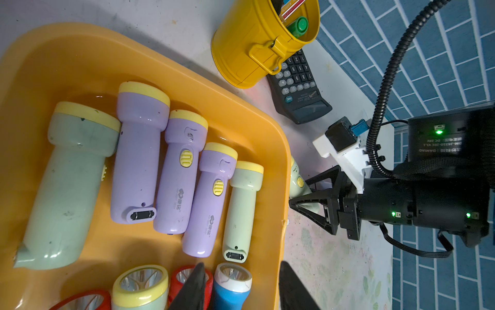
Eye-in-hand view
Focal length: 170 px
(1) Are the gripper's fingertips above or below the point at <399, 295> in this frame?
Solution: Above.
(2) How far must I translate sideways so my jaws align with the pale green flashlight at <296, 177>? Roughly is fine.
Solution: Right: 0.09m.
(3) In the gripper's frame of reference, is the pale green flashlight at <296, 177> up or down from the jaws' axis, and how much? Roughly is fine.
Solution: Down: 0.05m.
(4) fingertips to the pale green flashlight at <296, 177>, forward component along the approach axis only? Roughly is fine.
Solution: 0.18m.
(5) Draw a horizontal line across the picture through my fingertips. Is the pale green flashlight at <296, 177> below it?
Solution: No.
